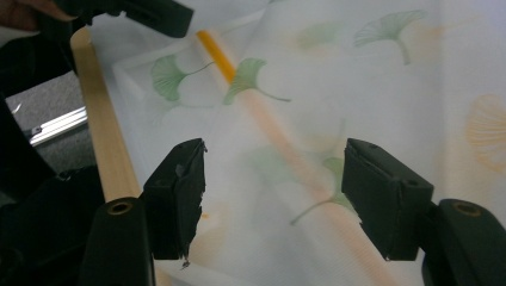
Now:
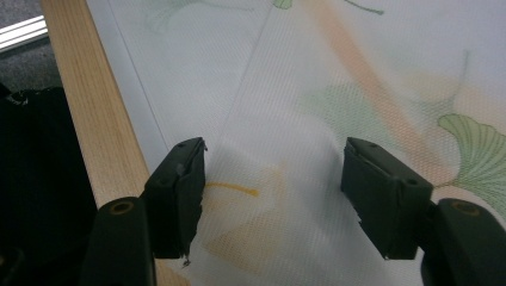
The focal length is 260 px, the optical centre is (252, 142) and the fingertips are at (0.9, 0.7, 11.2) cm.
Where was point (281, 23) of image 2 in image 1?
[227, 113]
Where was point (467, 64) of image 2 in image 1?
[343, 127]
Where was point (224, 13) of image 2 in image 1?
[194, 111]
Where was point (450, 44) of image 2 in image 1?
[333, 115]
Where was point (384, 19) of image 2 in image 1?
[291, 104]
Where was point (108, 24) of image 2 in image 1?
[125, 124]
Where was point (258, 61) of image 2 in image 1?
[213, 137]
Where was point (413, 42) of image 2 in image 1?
[309, 116]
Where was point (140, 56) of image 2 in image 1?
[144, 141]
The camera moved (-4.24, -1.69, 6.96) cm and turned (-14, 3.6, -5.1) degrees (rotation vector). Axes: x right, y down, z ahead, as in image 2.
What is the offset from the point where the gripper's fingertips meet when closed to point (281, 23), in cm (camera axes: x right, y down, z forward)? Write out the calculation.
Match in image 1: (227, 113)
Lens distortion: small
Without the rotation = (227, 113) rotated by (14, -3.6, 5.1) degrees = (214, 42)
Shift in x = 214 - 281 = -67 px
Pixels from centre = 214 - 252 = -38 px
Depth = (focal length * move right - pixels from centre * move ahead) / shift = (260 * (-4.24) - (-38) * 6.96) / (-67) = (-1102.4 - (-264.48)) / (-67) = -837.92 / (-67) = 12.5 cm
Right of the camera = (x - centre x) * depth / focal length = (281 - 252) * 12.5 / 260 = 1.4 cm
Down from the camera = (y - centre y) * depth / focal length = (23 - 142) * 12.5 / 260 = -5.7 cm
From the fingertips = (right, down, depth) - fingertips = (1.4, -5.7, 12.5) - (0.9, 0.7, 11.2) = (0.5, -6.4, 1.3) cm
If I closed now, would that point be between the fingertips? no
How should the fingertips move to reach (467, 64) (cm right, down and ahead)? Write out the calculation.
Match in image 1: (343, 127)
Lens distortion: small
Without the rotation = (343, 127) rotated by (14, -3.6, 5.1) degrees = (332, 70)
Shift in x = 332 - 467 = -135 px
Pixels from centre = 332 - 252 = 80 px
Depth = (focal length * move right - pixels from centre * move ahead) / shift = (260 * (-4.24) - 80 * 6.96) / (-135) = (-1102.4 - 556.8) / (-135) = -1659.2 / (-135) = 12.3 cm
Right of the camera = (x - centre x) * depth / focal length = (467 - 252) * 12.3 / 260 = 10.2 cm
Down from the camera = (y - centre y) * depth / focal length = (64 - 142) * 12.3 / 260 = -3.7 cm
From the fingertips = (right, down, depth) - fingertips = (10.2, -3.7, 12.3) - (0.9, 0.7, 11.2) = (9.3, -4.4, 1.1) cm
If I closed now, would that point be between the fingertips? no
